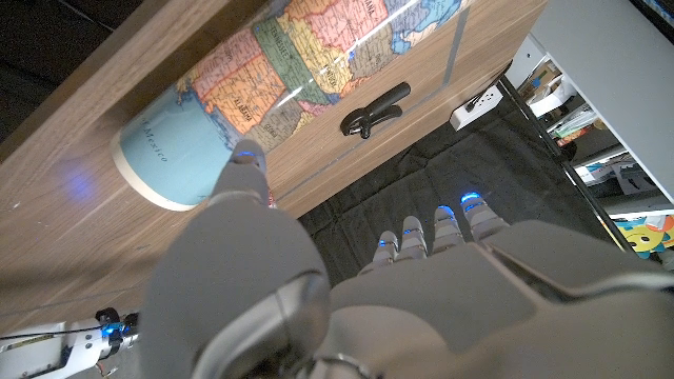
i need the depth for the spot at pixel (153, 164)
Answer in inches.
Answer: 9.0 in
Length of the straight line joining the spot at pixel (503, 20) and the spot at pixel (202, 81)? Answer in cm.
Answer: 56.4 cm
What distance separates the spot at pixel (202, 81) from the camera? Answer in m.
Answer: 0.211 m
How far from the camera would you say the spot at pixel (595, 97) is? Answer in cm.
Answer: 130.4 cm
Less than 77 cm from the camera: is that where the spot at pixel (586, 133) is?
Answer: no
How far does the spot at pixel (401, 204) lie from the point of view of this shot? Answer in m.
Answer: 0.931 m
